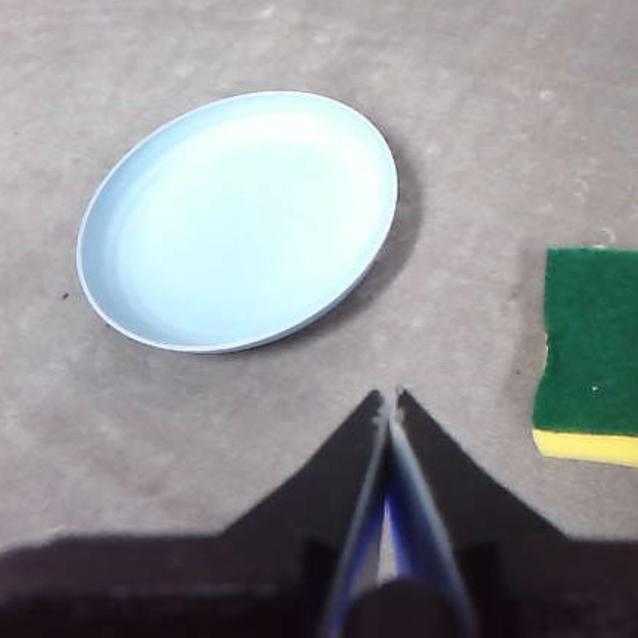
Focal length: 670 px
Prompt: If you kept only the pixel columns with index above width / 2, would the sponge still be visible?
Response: yes

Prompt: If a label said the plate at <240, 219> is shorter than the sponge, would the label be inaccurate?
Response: yes

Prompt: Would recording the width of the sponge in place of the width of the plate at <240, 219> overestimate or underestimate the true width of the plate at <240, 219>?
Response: underestimate

